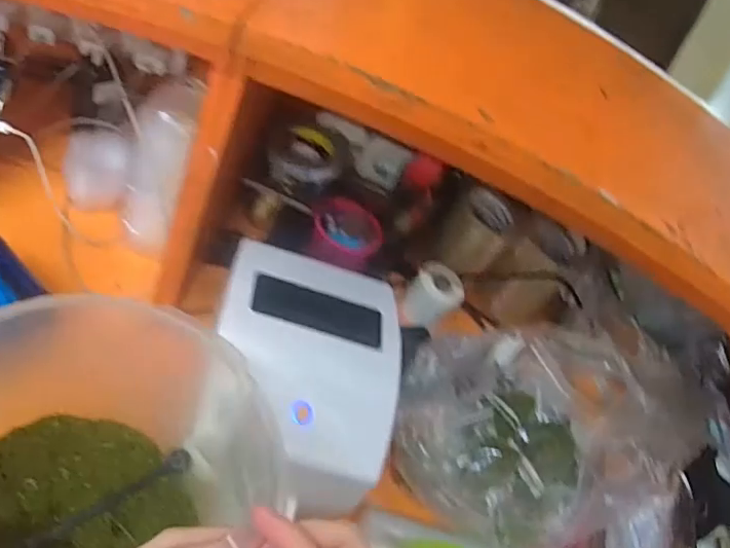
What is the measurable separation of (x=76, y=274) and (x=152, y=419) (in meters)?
0.283

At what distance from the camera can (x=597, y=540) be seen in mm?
786

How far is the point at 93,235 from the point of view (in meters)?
0.740

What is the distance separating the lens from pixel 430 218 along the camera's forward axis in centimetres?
90.4

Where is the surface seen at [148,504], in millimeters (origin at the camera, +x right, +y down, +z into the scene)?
(-176, 197, 489)

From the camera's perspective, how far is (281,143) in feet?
2.899

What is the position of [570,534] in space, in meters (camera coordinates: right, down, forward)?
(0.263, 0.287, 0.677)

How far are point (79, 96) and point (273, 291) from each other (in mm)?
469

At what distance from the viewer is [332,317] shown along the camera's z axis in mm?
591

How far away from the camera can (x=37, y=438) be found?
0.475 metres

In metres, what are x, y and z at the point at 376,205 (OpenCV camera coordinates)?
(0.018, -0.094, 0.886)

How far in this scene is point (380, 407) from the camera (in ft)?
1.822

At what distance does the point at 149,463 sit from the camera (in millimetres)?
506

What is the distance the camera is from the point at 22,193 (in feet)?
2.349
